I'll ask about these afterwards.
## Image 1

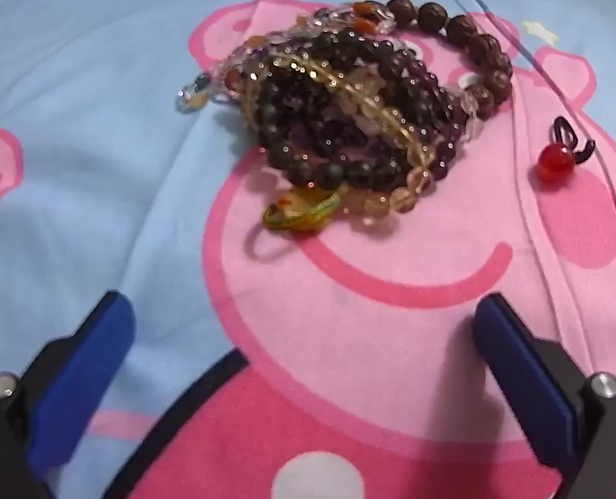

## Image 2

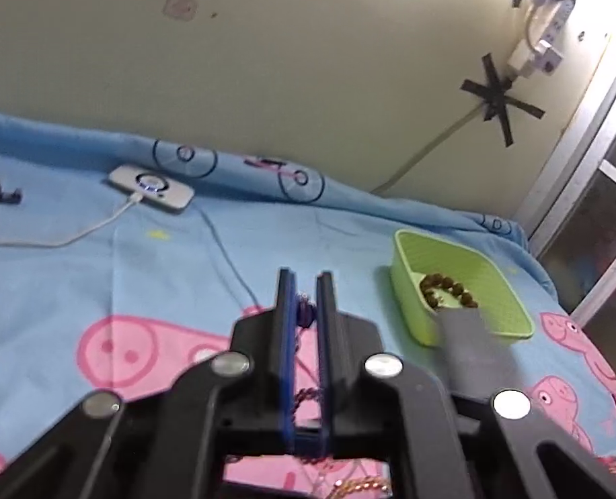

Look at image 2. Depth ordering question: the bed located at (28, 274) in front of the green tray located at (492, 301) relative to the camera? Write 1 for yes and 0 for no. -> 1
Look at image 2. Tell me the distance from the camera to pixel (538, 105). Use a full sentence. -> From where the picture was taken, pixel (538, 105) is about 64.1 cm away.
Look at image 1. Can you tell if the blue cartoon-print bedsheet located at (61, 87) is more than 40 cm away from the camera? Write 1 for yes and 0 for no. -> 0
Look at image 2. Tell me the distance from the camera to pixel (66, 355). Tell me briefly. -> Pixel (66, 355) sits 25.9 cm from the camera.
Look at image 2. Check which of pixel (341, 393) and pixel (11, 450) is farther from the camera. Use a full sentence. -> Of the pair pixel (341, 393) and pixel (11, 450), the one farther out is pixel (11, 450).
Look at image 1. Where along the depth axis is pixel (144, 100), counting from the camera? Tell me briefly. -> The depth of pixel (144, 100) is 15.7 cm.
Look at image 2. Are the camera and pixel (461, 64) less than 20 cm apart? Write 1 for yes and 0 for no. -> 0
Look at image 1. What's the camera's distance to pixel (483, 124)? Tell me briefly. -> Pixel (483, 124) is at a depth of 15.3 cm.
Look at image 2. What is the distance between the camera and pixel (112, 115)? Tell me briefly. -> The range from the camera to pixel (112, 115) is 42.1 cm.
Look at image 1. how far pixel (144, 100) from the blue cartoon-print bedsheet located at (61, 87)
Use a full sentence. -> Taking depth into account, pixel (144, 100) and the blue cartoon-print bedsheet located at (61, 87) are 5.1 cm apart.
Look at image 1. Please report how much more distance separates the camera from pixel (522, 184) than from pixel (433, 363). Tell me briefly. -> The range offset of pixel (522, 184) beyond pixel (433, 363) is 3.0 cm.
